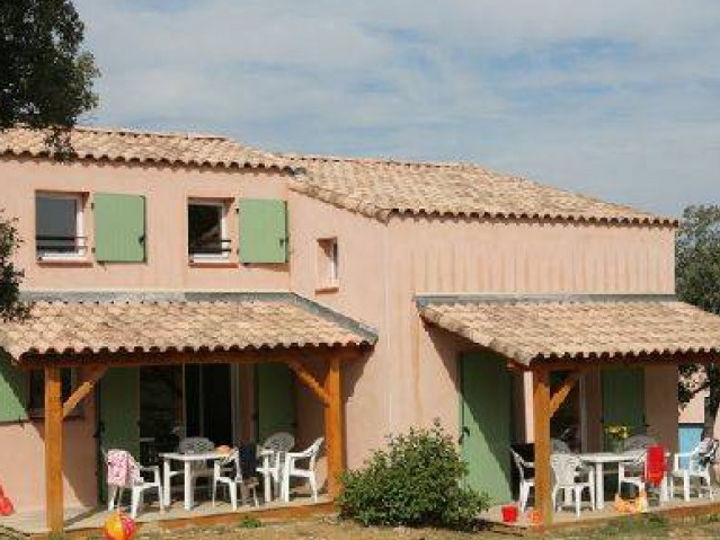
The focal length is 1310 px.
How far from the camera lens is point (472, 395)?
18230 millimetres

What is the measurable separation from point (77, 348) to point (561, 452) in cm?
656

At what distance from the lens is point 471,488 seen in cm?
1758

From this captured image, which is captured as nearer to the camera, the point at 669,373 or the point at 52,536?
the point at 52,536

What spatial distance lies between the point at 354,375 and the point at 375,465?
67.9 inches

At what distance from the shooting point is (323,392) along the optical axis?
1822 centimetres

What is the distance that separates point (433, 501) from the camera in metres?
16.8

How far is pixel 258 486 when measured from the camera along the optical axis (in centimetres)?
1948

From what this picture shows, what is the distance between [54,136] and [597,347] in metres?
8.27

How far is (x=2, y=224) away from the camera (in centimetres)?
1103

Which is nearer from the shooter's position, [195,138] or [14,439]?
[14,439]

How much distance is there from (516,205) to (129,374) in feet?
20.6

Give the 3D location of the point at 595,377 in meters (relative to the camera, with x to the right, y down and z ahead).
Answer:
(3.49, 1.59, 19.53)

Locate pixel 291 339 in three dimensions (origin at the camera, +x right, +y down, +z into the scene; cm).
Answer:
(-93, 94, 1774)

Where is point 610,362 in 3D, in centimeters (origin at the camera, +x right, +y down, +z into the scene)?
(331, 122, 1744)

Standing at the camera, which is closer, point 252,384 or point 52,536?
point 52,536

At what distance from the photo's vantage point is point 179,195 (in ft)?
63.8

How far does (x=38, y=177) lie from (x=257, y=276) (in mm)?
3637

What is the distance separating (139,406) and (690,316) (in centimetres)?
829

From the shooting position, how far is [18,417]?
58.0ft

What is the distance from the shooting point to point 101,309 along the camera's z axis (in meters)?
18.0
